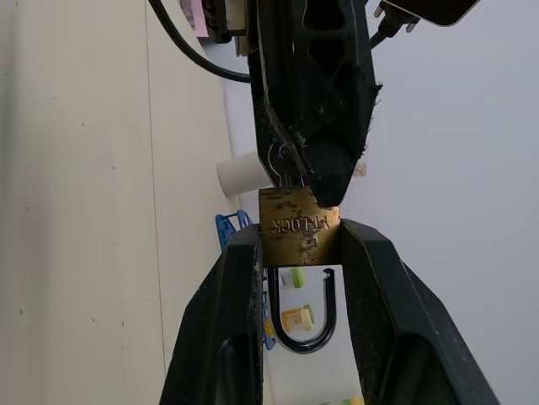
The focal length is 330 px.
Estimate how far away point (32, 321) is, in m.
0.199
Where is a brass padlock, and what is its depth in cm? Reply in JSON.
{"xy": [299, 225], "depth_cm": 9.6}
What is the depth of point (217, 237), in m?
0.591
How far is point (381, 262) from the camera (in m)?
0.071
